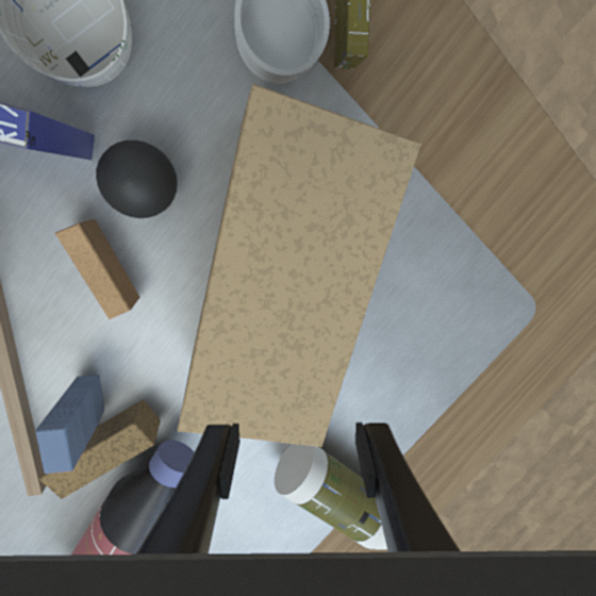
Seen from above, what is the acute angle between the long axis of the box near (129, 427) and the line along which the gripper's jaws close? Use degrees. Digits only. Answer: 28
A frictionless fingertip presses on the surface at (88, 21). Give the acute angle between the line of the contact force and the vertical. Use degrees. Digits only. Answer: 0
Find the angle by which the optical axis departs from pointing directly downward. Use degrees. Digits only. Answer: 20
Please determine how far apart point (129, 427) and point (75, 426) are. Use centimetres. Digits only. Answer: 3.6
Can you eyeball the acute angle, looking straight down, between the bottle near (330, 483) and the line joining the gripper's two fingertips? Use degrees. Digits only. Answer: 44
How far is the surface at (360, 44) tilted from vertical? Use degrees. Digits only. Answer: 90
